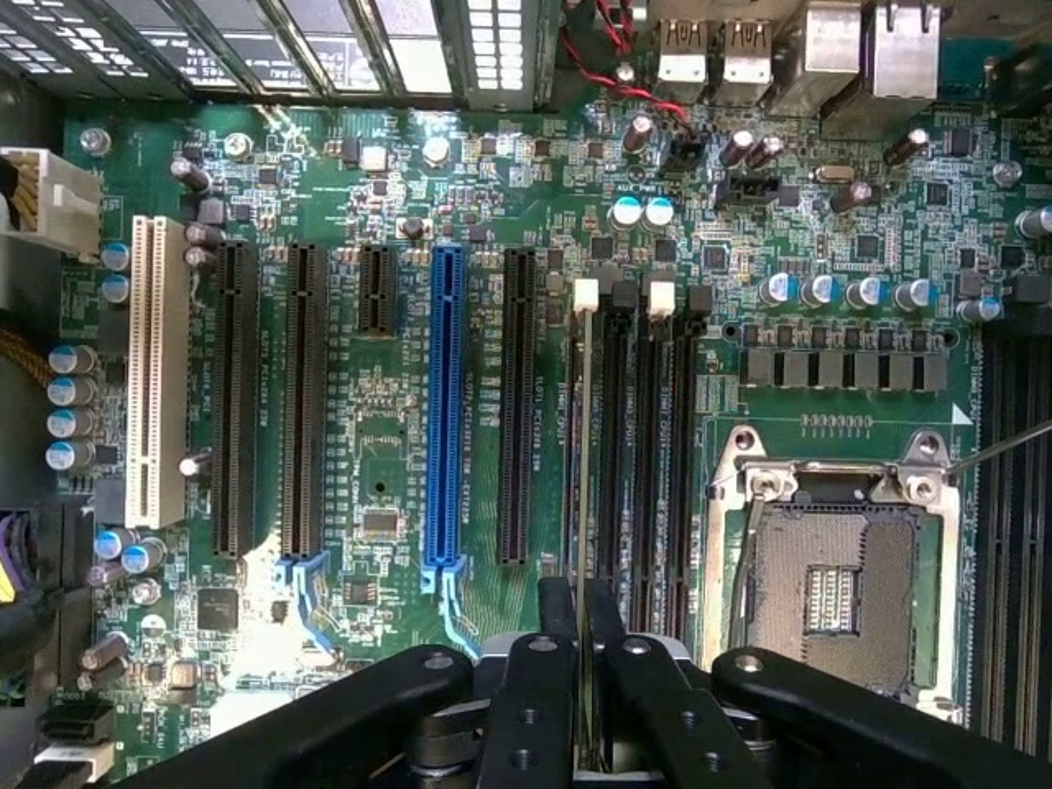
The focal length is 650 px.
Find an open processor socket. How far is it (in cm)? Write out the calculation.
Pixel: (839, 592)
Opposite edges: (703, 570), (958, 574)
Apparent span = sqrt((958 - 703)**2 + (574 - 570)**2) = 255 px
Physical span ~ 7.7 cm
Distance from the camera = focal length * physical span / apparent span = 650 * 7.7 / 255 = 19.6 cm
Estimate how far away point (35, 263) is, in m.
0.18
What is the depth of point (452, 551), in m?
0.18
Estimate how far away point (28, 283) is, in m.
0.18
